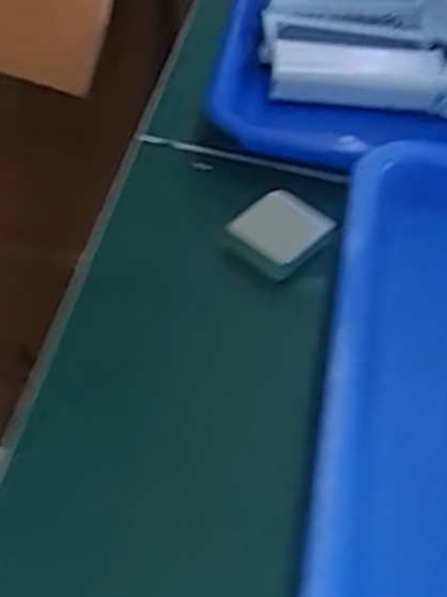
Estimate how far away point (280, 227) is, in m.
0.40
